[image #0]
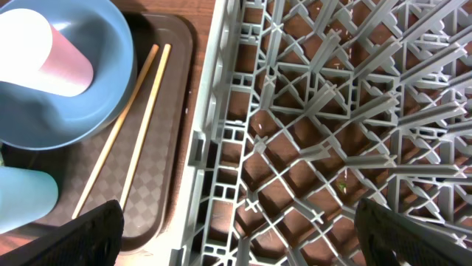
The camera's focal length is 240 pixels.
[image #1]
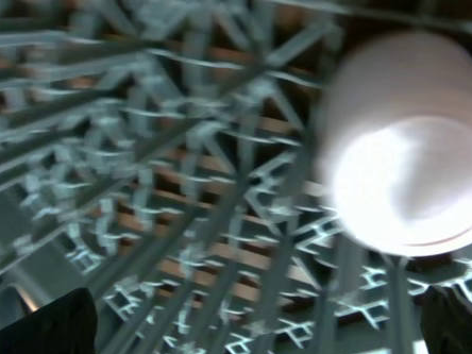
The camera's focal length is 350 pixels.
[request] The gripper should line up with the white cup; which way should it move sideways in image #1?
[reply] right
